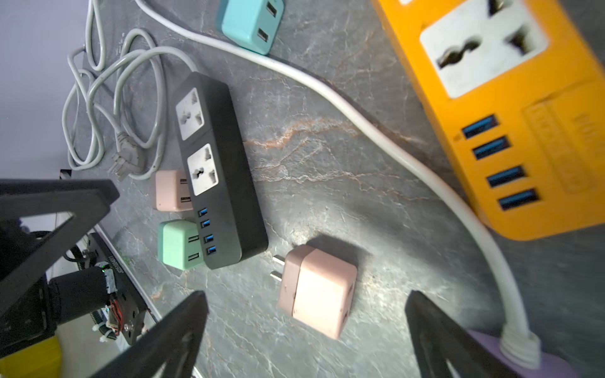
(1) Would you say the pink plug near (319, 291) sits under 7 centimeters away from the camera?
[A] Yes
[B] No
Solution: B
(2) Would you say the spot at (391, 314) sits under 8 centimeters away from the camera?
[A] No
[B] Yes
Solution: A
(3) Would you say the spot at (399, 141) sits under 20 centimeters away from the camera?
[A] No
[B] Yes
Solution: B
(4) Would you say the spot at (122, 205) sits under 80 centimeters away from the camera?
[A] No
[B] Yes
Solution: B
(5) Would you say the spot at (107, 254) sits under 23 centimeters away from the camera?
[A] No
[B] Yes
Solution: A
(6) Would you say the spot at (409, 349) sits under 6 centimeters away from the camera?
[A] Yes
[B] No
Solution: B
